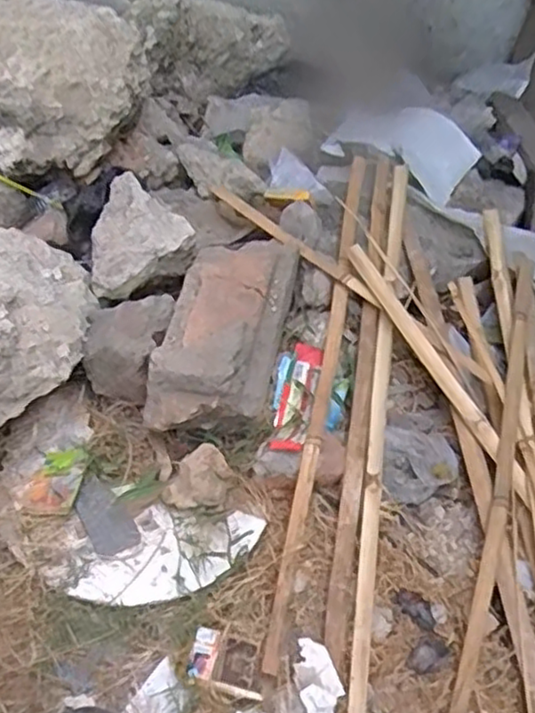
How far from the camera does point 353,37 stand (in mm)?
1542

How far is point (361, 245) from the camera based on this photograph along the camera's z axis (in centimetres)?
116.9

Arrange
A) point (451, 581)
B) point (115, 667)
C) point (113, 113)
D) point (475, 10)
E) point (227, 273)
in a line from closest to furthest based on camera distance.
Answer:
point (115, 667) → point (451, 581) → point (227, 273) → point (113, 113) → point (475, 10)

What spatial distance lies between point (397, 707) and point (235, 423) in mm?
408

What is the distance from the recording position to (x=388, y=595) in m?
0.88

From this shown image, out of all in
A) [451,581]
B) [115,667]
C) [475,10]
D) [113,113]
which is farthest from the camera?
[475,10]

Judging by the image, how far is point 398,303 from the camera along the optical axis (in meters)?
1.09

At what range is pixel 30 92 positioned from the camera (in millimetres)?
1089

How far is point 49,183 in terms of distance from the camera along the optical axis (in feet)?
3.82

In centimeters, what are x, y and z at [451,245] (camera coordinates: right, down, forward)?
(31.0, -18.6, 121.9)

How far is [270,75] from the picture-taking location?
150.0 cm

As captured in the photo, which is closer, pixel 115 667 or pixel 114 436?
pixel 115 667

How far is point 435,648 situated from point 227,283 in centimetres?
54.3

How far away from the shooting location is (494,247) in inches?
47.76

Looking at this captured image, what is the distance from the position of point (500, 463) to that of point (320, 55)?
39.41 inches

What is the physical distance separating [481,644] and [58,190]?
939 mm

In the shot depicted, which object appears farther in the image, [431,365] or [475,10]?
[475,10]

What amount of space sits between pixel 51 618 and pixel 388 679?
411 mm

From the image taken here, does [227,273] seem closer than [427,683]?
No

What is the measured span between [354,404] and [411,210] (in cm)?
41.8

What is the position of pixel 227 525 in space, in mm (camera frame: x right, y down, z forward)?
(-53, 224, 901)

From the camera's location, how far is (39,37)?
1.14m

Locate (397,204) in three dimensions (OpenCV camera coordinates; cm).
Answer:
(22.2, -25.9, 123.2)
